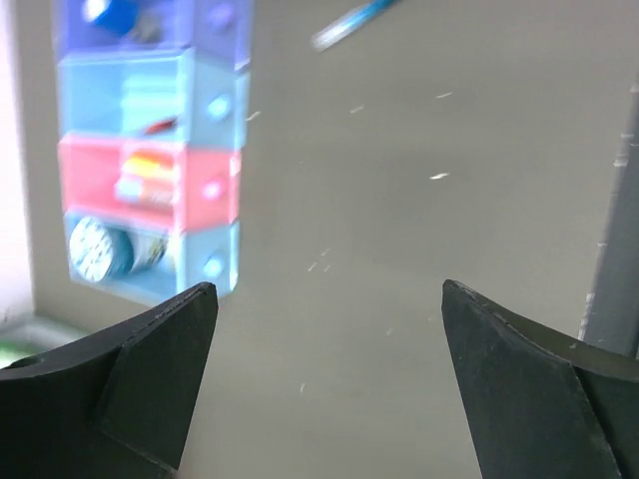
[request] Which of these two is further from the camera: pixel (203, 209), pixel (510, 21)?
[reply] pixel (203, 209)
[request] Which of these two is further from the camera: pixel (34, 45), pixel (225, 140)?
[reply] pixel (34, 45)
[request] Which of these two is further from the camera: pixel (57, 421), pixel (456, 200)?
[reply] pixel (456, 200)
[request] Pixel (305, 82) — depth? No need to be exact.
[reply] Looks like 14 inches.
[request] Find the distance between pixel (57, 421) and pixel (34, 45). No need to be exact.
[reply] The distance is about 24 inches.
